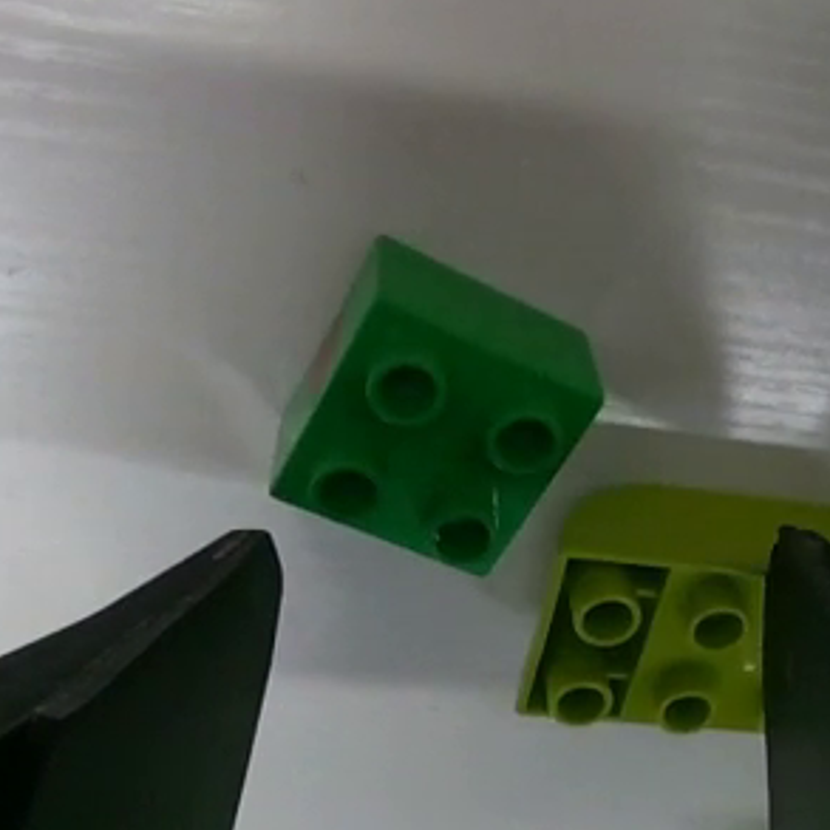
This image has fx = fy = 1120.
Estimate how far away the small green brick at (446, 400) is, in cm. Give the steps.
Actual size ≈ 3.5 cm
Endpoints: (380, 537), (499, 292)
Apparent size = √((499 − 380)² + (537 − 292)²) = 272 px
Depth = focal length × actual size / apparent size = 1120 × 3.5 / 272 = 14.4 cm
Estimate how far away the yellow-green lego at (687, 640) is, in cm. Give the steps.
Actual size ≈ 3.6 cm
Endpoints: (677, 731), (705, 492)
Apparent size = √((705 − 677)² + (731 − 492)²) = 241 px
Depth = focal length × actual size / apparent size = 1120 × 3.6 / 241 = 16.7 cm
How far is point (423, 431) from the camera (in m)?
0.14
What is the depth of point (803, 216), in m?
0.15
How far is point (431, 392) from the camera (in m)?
0.13
